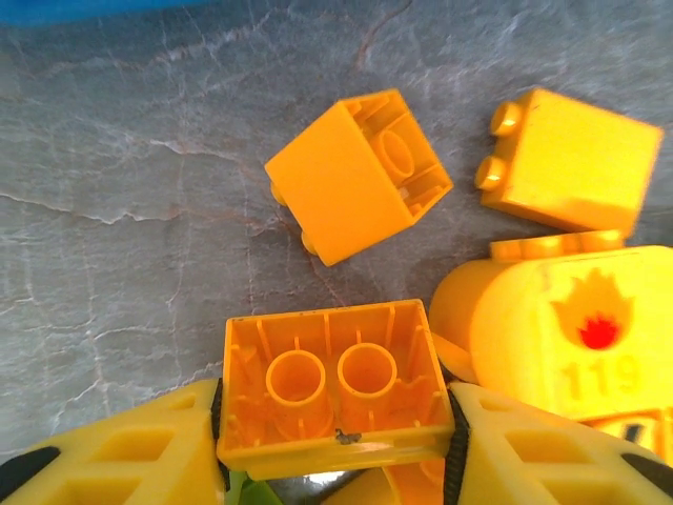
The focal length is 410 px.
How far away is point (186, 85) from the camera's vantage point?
0.381 feet

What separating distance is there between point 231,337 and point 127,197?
55 millimetres

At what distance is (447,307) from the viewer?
0.364ft

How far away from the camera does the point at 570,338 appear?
0.310 ft

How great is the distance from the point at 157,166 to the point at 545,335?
109 mm

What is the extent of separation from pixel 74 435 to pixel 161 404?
1.5 centimetres

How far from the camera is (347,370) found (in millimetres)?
91

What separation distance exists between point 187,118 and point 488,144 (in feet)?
0.290

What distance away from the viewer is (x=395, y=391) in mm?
90

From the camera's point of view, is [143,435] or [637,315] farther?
[637,315]

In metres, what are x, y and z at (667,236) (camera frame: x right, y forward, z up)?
(0.107, 0.130, 0.005)

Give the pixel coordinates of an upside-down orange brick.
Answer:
(331, 384)

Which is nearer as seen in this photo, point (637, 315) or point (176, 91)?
point (637, 315)

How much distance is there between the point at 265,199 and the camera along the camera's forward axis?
119 millimetres

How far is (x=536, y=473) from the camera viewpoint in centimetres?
5.7

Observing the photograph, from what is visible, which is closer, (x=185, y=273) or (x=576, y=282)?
(x=576, y=282)

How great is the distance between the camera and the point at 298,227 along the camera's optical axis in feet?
0.395

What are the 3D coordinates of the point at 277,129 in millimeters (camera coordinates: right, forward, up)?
(-16, 119, 35)
